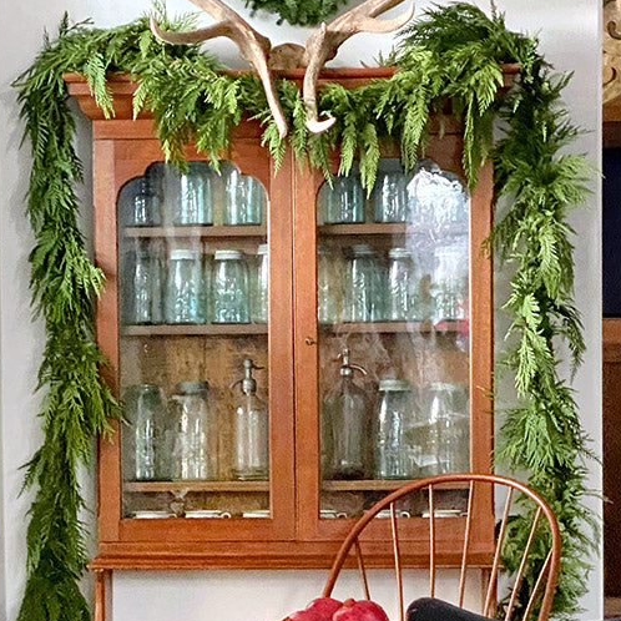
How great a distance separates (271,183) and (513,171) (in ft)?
1.82

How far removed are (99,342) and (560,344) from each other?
1.09m

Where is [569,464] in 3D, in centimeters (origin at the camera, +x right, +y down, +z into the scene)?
(59, 35, 348)

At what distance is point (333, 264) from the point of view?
3568 millimetres

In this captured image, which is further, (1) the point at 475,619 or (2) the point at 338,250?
(2) the point at 338,250

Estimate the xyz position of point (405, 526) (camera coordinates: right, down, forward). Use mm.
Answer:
(218, 495, 3472)

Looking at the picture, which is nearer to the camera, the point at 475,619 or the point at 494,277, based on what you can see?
the point at 475,619

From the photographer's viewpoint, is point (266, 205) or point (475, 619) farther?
point (266, 205)

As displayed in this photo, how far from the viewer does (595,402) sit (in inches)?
144

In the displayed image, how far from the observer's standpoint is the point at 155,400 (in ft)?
11.8

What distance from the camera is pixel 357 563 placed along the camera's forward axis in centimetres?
351

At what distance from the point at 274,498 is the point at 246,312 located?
44cm

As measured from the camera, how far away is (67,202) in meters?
3.53

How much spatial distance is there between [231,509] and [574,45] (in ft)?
4.48

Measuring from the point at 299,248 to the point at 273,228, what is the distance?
80mm

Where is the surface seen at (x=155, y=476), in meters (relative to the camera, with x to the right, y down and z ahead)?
(-0.37, 0.39, 3.57)

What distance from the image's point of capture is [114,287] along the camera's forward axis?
3.54 meters

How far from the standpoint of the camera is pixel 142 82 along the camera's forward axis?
338 centimetres

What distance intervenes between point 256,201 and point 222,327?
307mm

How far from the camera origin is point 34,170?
3.56 m

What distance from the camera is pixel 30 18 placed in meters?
3.70
